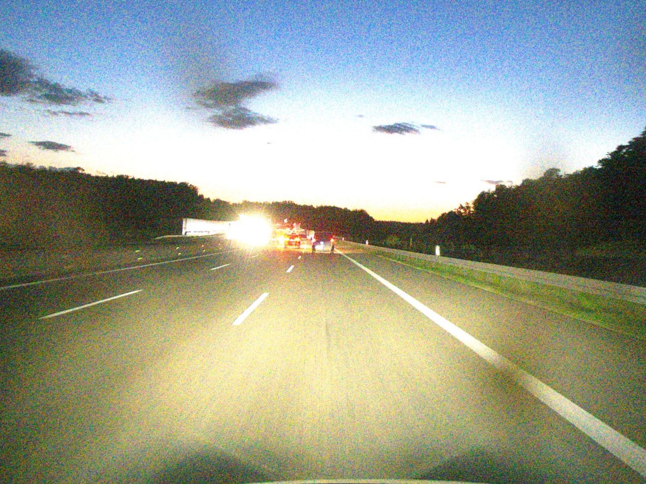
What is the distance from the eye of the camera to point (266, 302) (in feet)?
51.5

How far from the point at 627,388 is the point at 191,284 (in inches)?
616

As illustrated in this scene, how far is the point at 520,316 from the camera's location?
533 inches

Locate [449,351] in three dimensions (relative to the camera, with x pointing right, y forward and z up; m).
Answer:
(1.79, 9.20, -1.48)

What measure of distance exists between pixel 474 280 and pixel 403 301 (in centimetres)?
850

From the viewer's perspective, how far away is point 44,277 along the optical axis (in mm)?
22560

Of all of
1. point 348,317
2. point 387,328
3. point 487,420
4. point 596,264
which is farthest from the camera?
point 596,264

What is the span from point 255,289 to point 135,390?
500 inches

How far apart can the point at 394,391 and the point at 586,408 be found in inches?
72.7

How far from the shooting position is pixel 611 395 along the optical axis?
21.5 ft

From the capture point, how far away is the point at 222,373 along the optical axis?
24.3ft

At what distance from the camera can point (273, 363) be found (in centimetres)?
814

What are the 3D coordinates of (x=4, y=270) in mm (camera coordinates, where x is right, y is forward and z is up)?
(-10302, 21388, -872)

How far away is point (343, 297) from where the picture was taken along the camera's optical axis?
17.2 m

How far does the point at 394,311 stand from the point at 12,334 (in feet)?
24.4

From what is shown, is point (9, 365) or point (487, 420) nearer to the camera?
point (487, 420)

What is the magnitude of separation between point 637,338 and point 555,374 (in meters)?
3.81

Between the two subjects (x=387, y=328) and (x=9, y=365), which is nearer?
(x=9, y=365)

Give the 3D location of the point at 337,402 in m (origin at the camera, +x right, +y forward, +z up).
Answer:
(0.14, 6.19, -1.45)

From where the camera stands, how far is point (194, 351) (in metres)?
8.87

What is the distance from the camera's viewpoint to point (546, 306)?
1570 cm

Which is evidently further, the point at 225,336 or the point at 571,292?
the point at 571,292

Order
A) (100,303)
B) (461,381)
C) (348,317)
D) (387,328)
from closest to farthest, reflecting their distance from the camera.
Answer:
(461,381), (387,328), (348,317), (100,303)
